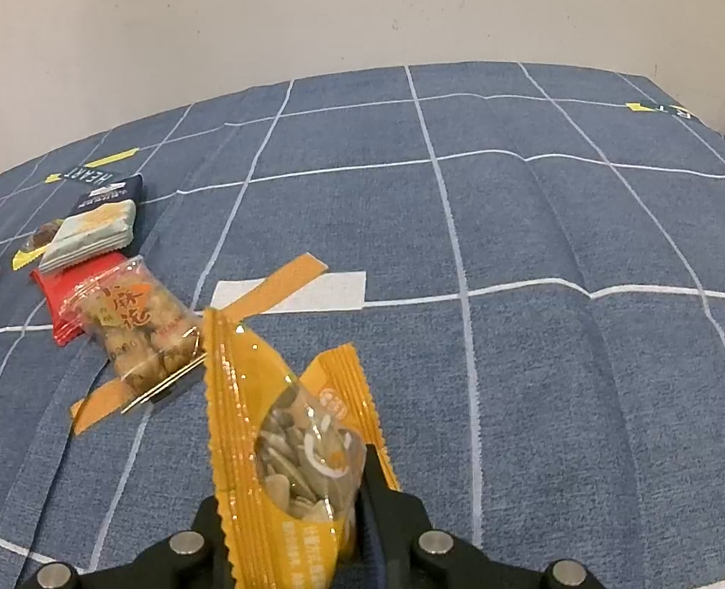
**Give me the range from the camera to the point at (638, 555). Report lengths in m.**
Roughly 0.098 m.

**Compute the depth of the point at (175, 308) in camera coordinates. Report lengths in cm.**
I'd say 18.1 cm.

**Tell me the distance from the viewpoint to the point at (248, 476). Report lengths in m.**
It's roughly 0.073 m from the lens.

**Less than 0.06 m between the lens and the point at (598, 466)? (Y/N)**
N

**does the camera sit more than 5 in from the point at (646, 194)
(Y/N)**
Y

